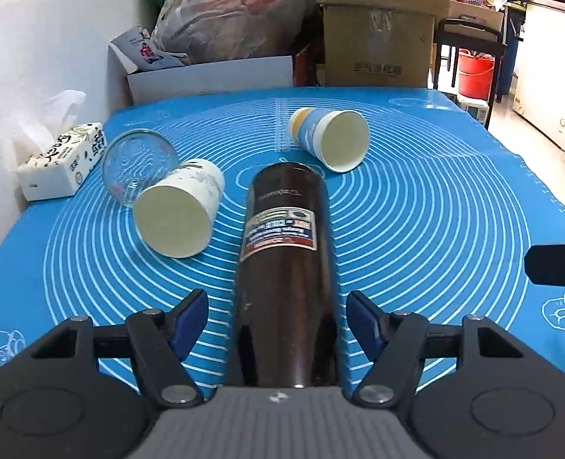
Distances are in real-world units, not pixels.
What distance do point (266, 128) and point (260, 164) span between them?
110 millimetres

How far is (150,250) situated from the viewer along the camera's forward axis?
0.286m

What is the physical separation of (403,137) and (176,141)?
32.4 cm

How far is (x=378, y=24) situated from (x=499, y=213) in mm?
497

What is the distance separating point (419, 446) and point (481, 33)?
859 mm

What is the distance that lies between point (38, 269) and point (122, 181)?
136 mm

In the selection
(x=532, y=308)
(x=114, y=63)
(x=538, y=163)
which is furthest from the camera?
(x=538, y=163)

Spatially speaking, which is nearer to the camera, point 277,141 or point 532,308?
point 532,308

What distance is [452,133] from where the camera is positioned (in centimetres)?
44.5

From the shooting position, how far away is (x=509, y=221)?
28.5 centimetres

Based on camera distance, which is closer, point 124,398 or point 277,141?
point 124,398

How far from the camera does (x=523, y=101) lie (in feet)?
5.470

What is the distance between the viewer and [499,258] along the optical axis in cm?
24.9

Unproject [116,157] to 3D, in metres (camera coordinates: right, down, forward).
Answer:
(-0.175, -0.075, 0.318)

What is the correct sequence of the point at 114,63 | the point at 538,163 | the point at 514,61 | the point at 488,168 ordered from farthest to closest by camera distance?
the point at 514,61, the point at 538,163, the point at 114,63, the point at 488,168

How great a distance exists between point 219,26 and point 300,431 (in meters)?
0.723

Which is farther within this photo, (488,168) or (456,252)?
(488,168)

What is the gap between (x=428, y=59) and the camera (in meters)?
0.617

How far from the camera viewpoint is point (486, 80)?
183.3cm

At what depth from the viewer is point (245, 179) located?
14.46 inches

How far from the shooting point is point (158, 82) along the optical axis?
0.623m

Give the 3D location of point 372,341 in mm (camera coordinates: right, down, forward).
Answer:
(29, 36, 102)

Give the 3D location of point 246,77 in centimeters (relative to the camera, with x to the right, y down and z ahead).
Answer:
(-7.1, -29.8, 61.1)
